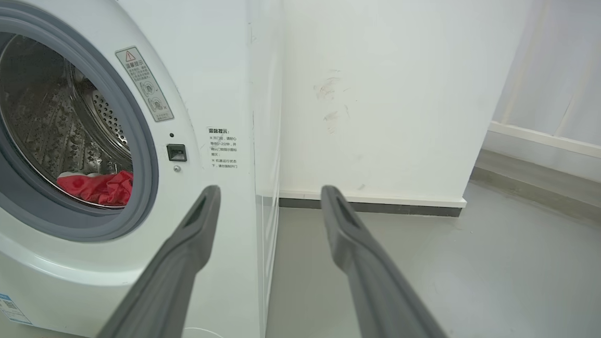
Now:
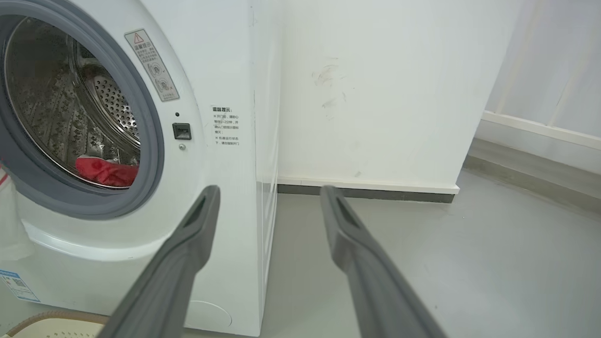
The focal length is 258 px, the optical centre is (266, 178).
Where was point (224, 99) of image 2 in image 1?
[220, 119]
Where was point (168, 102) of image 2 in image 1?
[162, 122]
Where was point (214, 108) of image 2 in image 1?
[210, 130]
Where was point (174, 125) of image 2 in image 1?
[169, 146]
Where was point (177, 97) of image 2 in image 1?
[172, 117]
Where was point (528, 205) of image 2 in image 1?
[538, 218]
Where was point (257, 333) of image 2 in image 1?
out of view
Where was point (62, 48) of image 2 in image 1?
[59, 62]
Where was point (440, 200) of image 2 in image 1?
[447, 213]
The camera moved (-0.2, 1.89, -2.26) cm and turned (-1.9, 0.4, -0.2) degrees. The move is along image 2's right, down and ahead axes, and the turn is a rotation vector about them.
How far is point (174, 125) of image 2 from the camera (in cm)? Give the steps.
In image 1: (169, 146)
Lens distortion: small
Corrected for the turn = (169, 146) rotated by (1.9, -0.4, 0.2) degrees = (167, 137)
Parallax in y = 137 − 125 = 12 px
Pixels from centre = 137 − 178 = -41 px
Depth = (focal length × move down − pixels from centre × move ahead) ÷ parallax = (258 × 1.89 − (-41) × (-2.26)) ÷ 12 = (487.62 − 92.66) ÷ 12 = 394.96 ÷ 12 = 32.9 cm
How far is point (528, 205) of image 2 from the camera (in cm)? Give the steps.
In image 1: (538, 218)
Lens distortion: too large to triangulate
Depth by eye ≈ 95.3 cm
